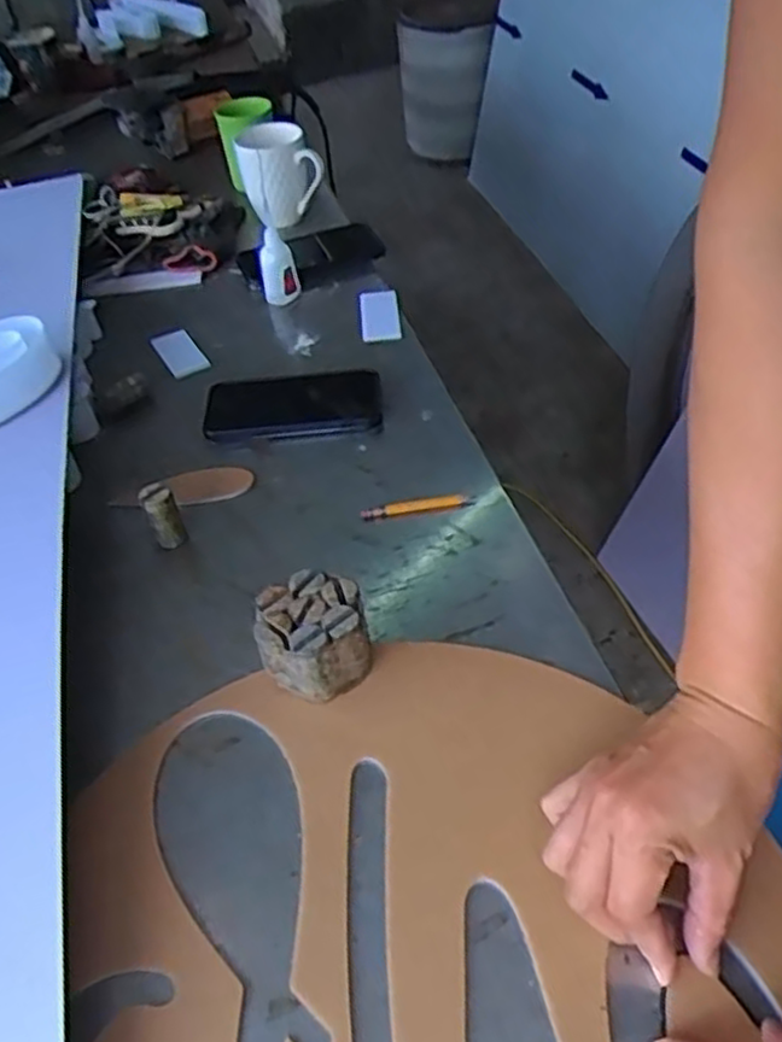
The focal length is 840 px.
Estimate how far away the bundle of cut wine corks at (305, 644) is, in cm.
56.3
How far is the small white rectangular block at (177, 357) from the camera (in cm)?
87.7
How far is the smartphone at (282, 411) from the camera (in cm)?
78.1
